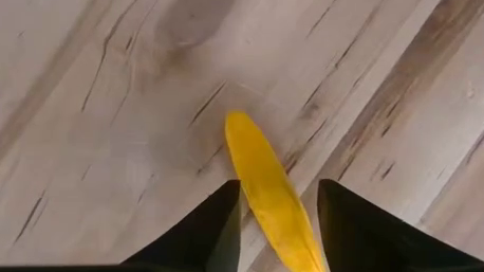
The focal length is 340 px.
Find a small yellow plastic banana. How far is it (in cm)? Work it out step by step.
Pixel: (279, 212)
Endpoints: (252, 211), (293, 189)
Apparent size = sqrt((293 - 252)^2 + (211 - 189)^2) = 47 px
True size ≈ 1.5 cm
Depth = focal length * true size / apparent size = 340 * 1.5 / 47 = 10.9 cm
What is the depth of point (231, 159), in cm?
11.3
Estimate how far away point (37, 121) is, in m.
0.110
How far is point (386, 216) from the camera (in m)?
0.078
